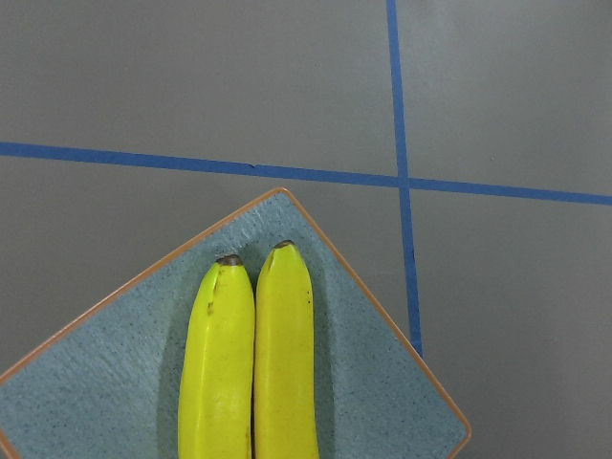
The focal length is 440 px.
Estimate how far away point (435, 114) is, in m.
0.425
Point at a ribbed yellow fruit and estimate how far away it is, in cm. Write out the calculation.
Pixel: (217, 367)
Endpoints: (185, 356), (253, 358)
Span in the image = sqrt((253 - 185)^2 + (358 - 356)^2) = 68 px
Real span: about 3.8 cm
Depth = focal length * real span / span in the image = 440 * 3.8 / 68 = 24.6 cm
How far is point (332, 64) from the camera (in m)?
0.406
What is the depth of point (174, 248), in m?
0.332
